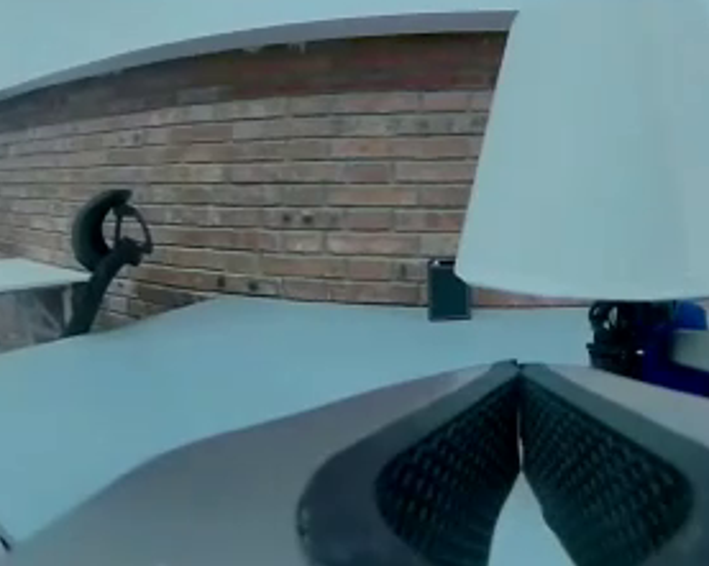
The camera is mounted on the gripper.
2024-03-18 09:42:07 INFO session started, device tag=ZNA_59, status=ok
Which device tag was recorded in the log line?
ZNA_59

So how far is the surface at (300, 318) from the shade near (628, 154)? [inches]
Straight-line distance, the surface at (300, 318) to the shade near (628, 154): 33.8 inches.

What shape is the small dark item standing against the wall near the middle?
It is an upright rectangle.

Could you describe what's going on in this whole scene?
A gripper with dark, textured fingers reaches over a pale tabletop in front of a brick wall. A large white tapered object that looks like a lampshade hangs in the upper right, with some black and blue items below it. On the left, a dark chair-like object with a rounded top stands near the wall.

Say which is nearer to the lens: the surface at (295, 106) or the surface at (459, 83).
Depth-wise, of the surface at (295, 106) and the surface at (459, 83), the nearer is the surface at (459, 83).

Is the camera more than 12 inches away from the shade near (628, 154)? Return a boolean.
false

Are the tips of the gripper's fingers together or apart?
Together at the tips

